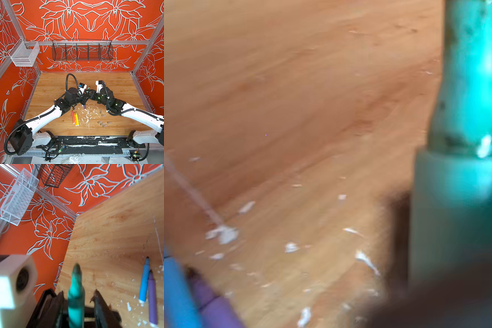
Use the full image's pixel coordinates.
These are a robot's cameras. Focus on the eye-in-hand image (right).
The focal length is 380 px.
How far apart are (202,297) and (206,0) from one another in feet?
0.81

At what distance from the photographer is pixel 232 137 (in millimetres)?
344

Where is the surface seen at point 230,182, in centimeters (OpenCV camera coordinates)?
(-6.7, 0.9, 33.0)

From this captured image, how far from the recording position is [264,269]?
1.014 ft

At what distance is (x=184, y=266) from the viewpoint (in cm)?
30.6

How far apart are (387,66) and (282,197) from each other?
16.3 centimetres

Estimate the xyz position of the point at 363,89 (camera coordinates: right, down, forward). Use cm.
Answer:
(3.5, -6.8, 38.1)

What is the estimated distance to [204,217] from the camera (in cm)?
31.8

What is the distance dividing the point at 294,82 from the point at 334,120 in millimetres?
51

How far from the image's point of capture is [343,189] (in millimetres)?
337

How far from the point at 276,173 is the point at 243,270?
0.222ft

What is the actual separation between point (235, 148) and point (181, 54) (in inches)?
3.76

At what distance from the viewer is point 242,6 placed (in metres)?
0.40

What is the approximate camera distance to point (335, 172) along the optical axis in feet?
1.12

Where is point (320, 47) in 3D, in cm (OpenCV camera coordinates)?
(-0.7, -11.0, 39.3)

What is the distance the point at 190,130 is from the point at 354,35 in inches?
6.85

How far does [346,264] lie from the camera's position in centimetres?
31.5

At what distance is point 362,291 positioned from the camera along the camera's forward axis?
308mm
